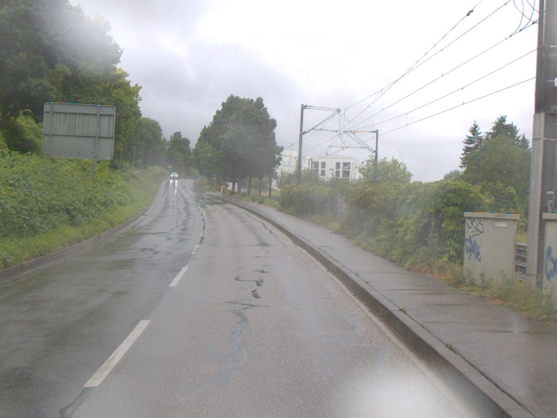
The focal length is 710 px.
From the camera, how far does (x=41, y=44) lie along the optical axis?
1976 inches

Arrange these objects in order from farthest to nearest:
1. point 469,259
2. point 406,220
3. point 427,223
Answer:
point 406,220 > point 427,223 > point 469,259

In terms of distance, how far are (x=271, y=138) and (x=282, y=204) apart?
31.2 meters

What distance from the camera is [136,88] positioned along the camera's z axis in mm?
78914

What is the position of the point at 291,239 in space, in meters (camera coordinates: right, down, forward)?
(0.40, 0.93, 22.51)

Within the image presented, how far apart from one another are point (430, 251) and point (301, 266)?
2.91m

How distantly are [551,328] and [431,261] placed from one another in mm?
4932

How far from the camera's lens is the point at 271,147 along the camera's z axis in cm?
7491

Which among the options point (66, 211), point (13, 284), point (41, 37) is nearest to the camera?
point (13, 284)

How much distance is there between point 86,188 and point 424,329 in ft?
64.9

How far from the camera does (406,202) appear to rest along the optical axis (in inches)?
622

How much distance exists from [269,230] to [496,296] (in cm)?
1752

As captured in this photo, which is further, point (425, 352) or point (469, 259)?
point (469, 259)

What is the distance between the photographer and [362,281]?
37.0ft

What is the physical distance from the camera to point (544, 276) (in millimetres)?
9173

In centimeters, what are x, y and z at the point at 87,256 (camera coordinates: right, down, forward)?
(-535, 127, 2000)

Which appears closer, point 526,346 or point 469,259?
point 526,346

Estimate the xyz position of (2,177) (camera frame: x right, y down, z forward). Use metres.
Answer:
(-6.73, -0.74, 17.33)

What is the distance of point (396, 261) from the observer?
14.4 metres

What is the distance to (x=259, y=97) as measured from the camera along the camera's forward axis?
77360mm

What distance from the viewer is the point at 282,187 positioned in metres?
44.7

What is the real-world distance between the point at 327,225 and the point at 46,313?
19.7 metres
